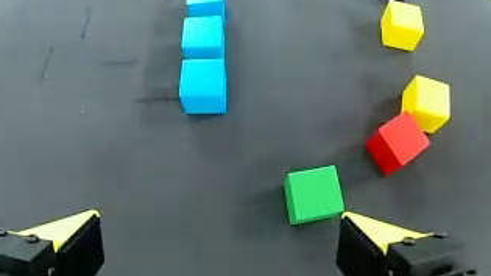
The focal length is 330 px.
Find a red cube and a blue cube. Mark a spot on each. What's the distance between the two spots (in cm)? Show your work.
Red cube: at (399, 141), depth: about 19.3 cm
Blue cube: at (201, 75), depth: about 23.0 cm
Gap across the image: about 13.9 cm
Depth gap = 23.0 - 19.3 = 3.7 cm
Straight-line distance = sqrt(gap across the image^2 + depth gap^2) = sqrt(13.9^2 + 3.7^2) = 14.4 cm
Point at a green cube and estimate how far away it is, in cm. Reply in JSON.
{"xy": [314, 191], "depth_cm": 18.6}
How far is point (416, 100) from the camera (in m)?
0.205
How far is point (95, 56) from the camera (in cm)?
28.4
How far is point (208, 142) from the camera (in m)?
0.238
